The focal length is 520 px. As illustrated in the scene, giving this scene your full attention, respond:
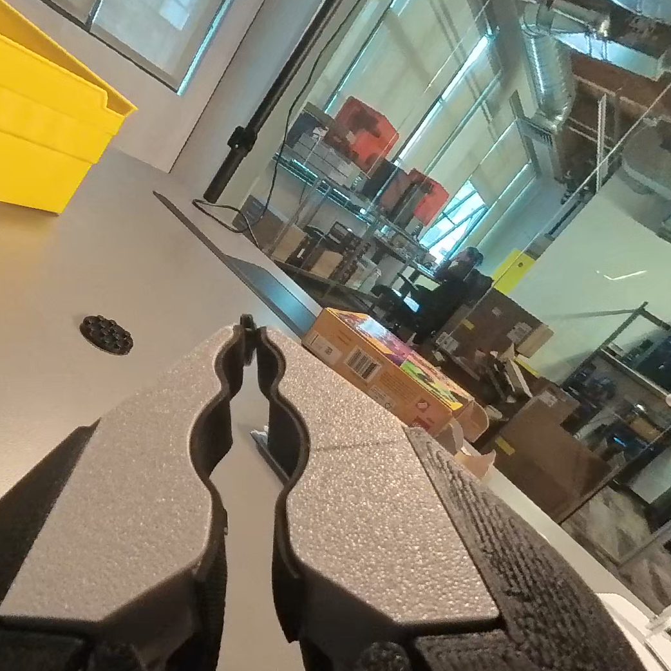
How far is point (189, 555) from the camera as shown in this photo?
0.068m

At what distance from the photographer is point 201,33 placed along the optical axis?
3.261m

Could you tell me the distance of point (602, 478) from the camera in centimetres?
265.9

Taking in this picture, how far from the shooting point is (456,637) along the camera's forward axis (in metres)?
0.063

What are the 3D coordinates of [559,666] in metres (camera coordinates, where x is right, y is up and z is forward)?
(0.024, -0.038, 0.061)

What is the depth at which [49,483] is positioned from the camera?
76 millimetres

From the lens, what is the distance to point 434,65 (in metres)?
5.278

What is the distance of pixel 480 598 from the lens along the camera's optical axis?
0.068m

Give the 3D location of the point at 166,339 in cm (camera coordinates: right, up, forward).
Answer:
(-12.1, -0.4, 34.2)

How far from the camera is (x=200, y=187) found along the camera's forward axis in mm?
3463

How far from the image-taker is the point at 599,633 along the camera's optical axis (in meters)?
0.066
